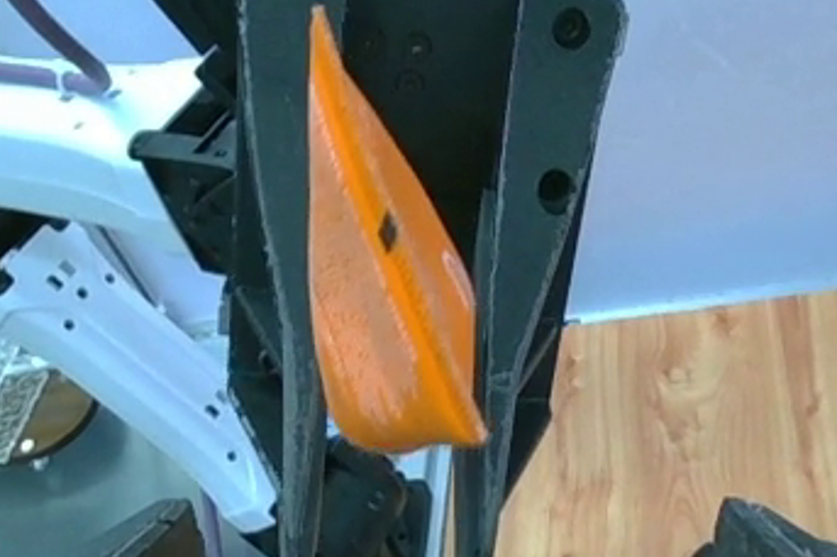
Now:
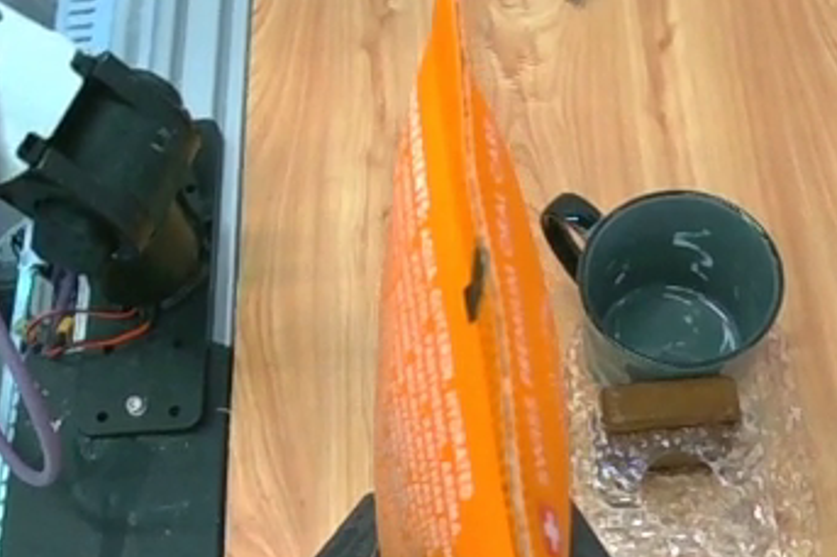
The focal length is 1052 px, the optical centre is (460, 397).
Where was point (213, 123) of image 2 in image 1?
[424, 482]
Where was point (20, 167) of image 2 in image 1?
[269, 521]
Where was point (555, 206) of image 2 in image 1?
[704, 549]
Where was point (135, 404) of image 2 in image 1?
out of view
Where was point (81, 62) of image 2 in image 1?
[318, 441]
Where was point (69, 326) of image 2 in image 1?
out of view
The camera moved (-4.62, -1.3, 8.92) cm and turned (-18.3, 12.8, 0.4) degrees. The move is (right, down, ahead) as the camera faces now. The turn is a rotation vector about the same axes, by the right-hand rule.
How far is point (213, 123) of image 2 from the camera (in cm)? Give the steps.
Match in image 1: (424, 482)
Lens distortion: small
Without the rotation = (424, 482) rotated by (18.3, -12.8, -0.4) degrees = (176, 138)
Parallax in x = 176 − 213 = -37 px
Pixels from centre = 176 − 460 = -284 px
Depth = (focal length × move right − pixels from centre × move ahead) / parallax = (1052 × (-4.62) − (-284) × 8.92) / (-37) = (-4860.24 − (-2533.28)) / (-37) = -2326.96 / (-37) = 62.9 cm
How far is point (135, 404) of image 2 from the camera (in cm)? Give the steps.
Match in image 1: out of view, so can't triangulate
Depth by eye ≈ 56.1 cm
